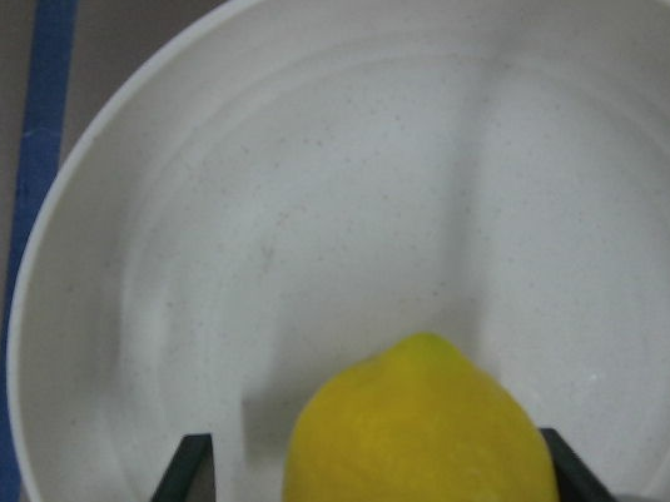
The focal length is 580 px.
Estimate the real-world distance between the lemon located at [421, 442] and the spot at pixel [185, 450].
5.9 centimetres or so.
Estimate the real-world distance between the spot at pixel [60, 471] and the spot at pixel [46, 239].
5.7 centimetres or so.
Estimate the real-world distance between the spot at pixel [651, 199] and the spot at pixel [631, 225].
0.8 centimetres or so.
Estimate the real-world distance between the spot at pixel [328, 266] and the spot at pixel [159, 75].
6.2 centimetres or so.
